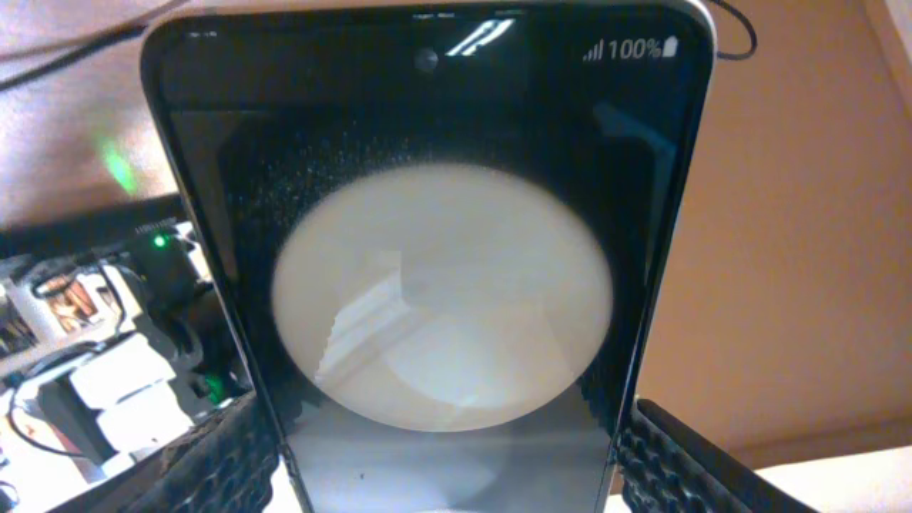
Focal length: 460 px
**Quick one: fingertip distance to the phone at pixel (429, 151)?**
58 mm

